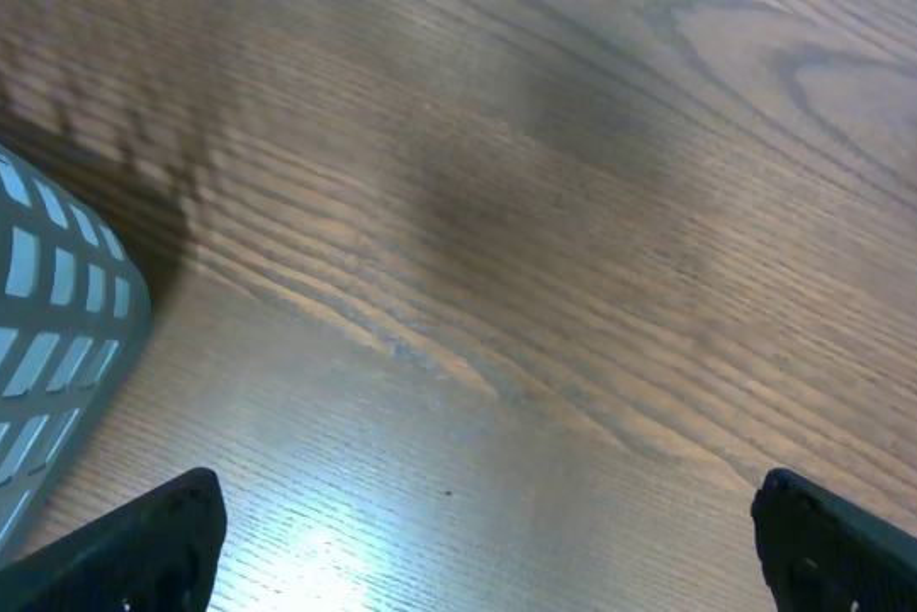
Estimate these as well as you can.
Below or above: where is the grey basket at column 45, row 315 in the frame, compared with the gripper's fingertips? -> Above.
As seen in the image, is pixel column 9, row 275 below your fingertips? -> No.
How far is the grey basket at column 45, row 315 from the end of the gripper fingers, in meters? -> 0.176 meters.
